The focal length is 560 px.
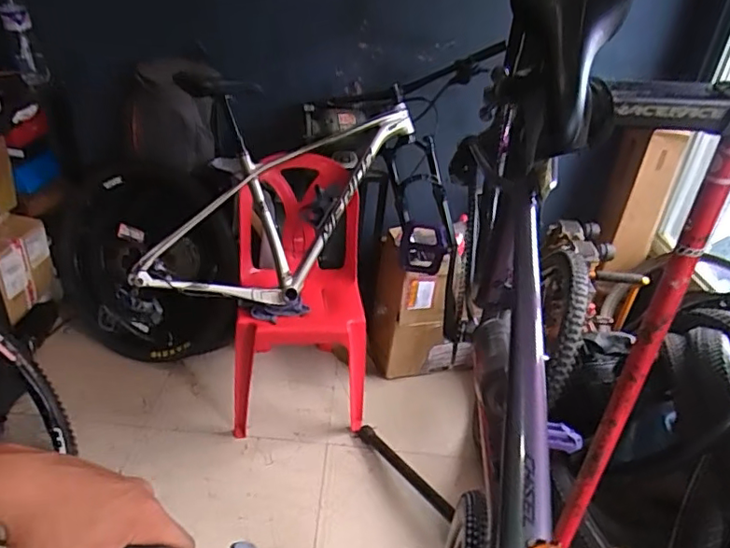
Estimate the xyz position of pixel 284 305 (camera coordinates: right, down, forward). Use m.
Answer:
(-0.238, 0.094, 1.662)

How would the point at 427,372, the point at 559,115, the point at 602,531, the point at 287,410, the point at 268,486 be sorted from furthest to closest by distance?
1. the point at 427,372
2. the point at 287,410
3. the point at 268,486
4. the point at 602,531
5. the point at 559,115

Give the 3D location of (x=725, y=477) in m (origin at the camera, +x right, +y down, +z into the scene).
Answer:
(0.743, 0.419, 1.153)

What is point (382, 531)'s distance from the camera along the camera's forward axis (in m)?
1.570

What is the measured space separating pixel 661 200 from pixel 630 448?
0.966m

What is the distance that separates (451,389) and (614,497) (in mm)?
795

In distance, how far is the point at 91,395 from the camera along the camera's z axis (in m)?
1.867

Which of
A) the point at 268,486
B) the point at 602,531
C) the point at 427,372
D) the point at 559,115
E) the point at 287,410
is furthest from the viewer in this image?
the point at 427,372

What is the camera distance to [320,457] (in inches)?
68.75

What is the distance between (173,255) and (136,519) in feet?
5.328

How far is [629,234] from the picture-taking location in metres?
2.039

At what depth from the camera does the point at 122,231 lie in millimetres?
1906

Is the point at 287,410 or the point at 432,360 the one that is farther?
the point at 432,360

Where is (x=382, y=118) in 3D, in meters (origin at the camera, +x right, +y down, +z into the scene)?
(0.053, -0.482, 1.744)

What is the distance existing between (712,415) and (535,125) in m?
0.851

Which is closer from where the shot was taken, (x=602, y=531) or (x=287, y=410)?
(x=602, y=531)

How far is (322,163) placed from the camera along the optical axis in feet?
5.870

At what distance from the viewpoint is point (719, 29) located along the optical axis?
5.787 feet

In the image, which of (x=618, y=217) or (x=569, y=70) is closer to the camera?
(x=569, y=70)

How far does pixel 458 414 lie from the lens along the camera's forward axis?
197.8 cm

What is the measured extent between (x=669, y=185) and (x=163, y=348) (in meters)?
1.825

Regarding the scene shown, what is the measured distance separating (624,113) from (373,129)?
1.104 meters

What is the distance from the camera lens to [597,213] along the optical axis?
201.1 cm
